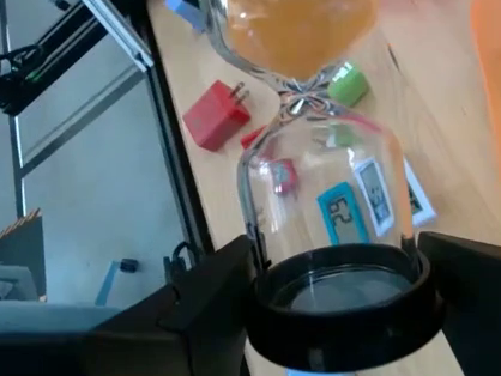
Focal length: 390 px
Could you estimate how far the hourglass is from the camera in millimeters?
~76 millimeters

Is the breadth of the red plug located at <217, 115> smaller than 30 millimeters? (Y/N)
N

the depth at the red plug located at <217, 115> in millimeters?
~381 millimeters

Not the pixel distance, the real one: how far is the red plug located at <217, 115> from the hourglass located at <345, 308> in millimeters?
~332 millimeters

